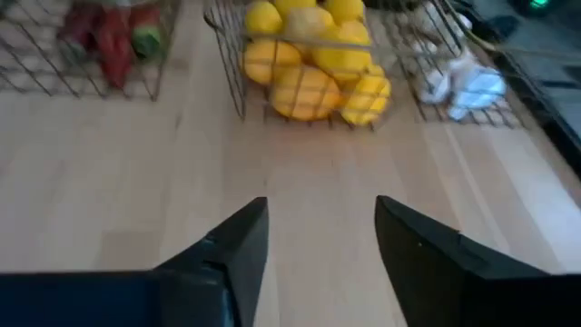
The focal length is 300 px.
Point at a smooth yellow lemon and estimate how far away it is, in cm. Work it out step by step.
Pixel: (263, 19)
Edges: (245, 17), (280, 17)
Span in the image = 280 − 245 = 35 px
Physical span ≈ 4.5 cm
Distance = focal length × physical span / span in the image = 300 × 4.5 / 35 = 38.6 cm
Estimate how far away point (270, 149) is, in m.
0.308
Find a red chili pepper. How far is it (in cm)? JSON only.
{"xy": [113, 40], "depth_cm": 32.7}
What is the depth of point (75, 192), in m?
0.249
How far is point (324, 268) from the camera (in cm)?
24.5
